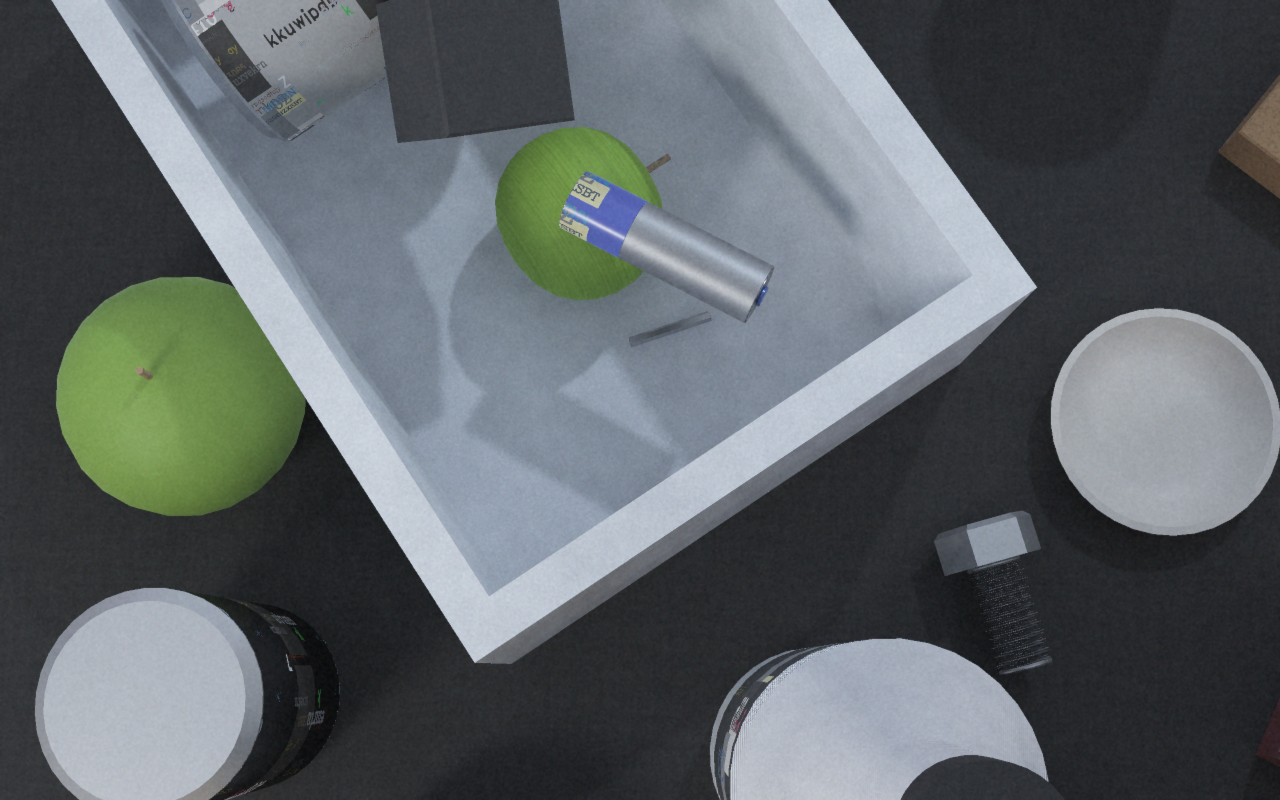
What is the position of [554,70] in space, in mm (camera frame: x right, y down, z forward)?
(-27, -102, 490)

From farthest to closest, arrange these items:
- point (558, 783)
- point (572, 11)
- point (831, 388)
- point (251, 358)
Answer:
point (572, 11)
point (558, 783)
point (251, 358)
point (831, 388)

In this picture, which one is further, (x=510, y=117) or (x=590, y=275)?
(x=590, y=275)

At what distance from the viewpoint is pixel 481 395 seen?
58.7 centimetres

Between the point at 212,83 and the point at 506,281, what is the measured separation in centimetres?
13.9

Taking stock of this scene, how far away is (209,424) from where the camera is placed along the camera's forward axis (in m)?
0.517

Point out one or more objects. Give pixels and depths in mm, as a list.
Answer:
- battery (666, 246): 511 mm
- bolt (999, 582): 555 mm

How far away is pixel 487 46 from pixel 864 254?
164 millimetres

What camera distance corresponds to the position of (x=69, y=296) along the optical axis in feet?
1.962

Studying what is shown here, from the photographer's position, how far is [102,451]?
519 mm

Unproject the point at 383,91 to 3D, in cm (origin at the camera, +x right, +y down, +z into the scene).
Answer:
(-9.9, -11.9, 60.8)

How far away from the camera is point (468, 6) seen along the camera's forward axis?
1.557 feet

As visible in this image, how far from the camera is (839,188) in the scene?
0.546 meters

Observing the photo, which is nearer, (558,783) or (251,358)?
(251,358)

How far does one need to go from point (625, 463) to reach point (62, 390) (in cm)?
19.7

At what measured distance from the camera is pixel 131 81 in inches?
19.13

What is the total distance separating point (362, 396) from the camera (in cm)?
47.9

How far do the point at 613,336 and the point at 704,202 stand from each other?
0.062 m
